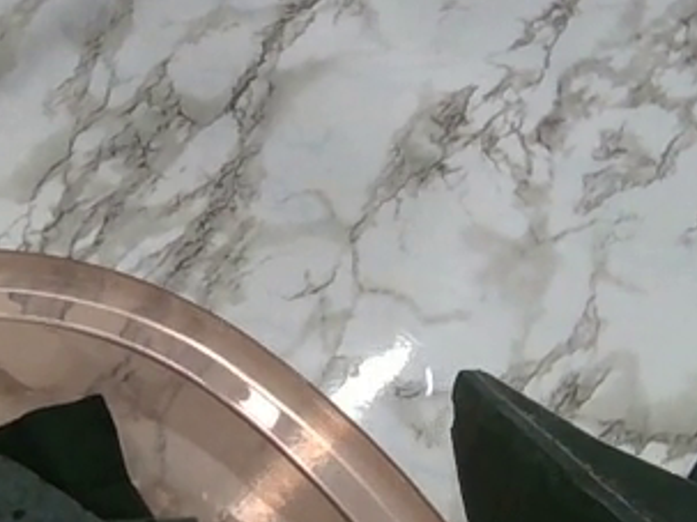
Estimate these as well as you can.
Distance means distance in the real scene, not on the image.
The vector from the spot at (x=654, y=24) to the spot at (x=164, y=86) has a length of 31.1 cm.
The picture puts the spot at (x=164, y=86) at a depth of 51.9 cm.
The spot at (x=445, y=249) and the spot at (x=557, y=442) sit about 37.6 cm from each other.
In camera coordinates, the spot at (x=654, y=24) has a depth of 59.6 cm.
